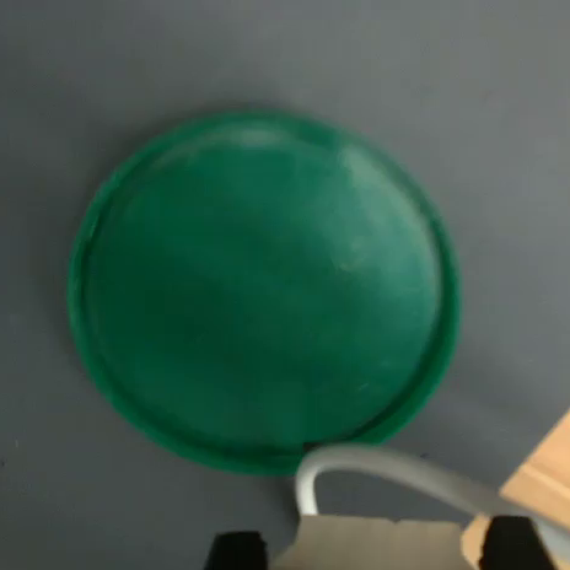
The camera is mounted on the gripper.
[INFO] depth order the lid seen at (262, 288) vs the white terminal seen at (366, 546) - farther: The lid.
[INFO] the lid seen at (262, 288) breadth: 8.8 centimetres.
